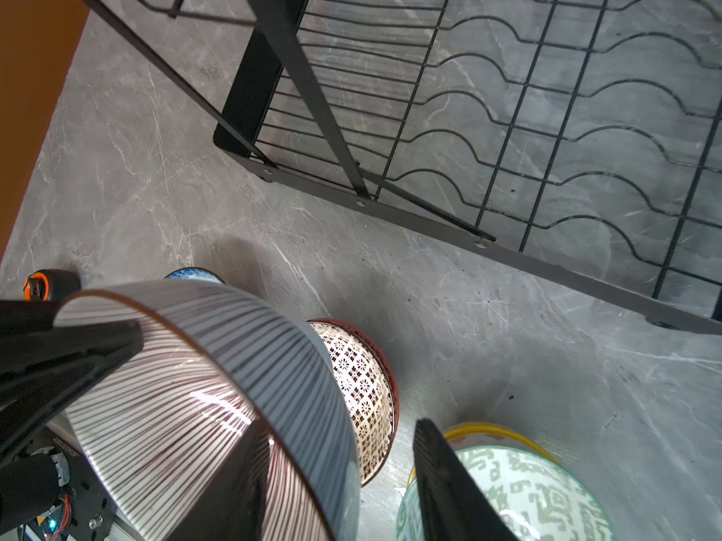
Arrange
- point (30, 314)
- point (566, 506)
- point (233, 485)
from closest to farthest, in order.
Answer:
point (233, 485) < point (30, 314) < point (566, 506)

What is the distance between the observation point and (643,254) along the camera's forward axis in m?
0.25

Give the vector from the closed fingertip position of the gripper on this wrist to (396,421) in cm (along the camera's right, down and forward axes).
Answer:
(2.9, 4.7, 11.3)

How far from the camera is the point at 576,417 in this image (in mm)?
248

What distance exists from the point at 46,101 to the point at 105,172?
0.17m

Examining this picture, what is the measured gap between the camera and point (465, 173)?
283 millimetres

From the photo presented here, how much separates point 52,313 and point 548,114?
13.49 inches

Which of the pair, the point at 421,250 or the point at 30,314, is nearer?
the point at 30,314

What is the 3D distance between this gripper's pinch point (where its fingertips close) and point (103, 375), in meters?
0.09

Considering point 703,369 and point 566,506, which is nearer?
point 566,506

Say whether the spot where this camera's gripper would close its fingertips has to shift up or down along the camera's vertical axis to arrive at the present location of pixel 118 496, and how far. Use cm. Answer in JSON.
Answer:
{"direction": "down", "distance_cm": 3.6}

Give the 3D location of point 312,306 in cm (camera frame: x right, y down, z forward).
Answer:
(-5.0, 3.4, 30.9)

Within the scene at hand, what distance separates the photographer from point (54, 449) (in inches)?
13.95

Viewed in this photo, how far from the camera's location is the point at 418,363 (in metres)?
0.28

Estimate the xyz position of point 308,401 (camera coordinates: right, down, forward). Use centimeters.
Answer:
(-1.3, 3.0, 7.4)

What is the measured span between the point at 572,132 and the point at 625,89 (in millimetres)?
49

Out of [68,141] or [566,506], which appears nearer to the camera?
[566,506]

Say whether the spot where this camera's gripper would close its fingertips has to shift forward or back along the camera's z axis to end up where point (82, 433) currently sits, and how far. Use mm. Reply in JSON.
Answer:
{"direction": "forward", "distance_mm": 18}

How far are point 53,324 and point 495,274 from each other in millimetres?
279

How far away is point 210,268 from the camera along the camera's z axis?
0.34 meters

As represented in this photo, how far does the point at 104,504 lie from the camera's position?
0.33m

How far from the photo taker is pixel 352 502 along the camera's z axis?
0.07 m

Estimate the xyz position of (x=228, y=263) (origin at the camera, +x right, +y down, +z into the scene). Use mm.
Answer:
(-152, -8, 338)

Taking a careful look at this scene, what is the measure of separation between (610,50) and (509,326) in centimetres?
23.3

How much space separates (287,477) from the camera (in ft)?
0.38

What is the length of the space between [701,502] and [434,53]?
39.5 cm

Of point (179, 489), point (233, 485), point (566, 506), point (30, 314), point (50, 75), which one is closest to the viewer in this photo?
point (233, 485)
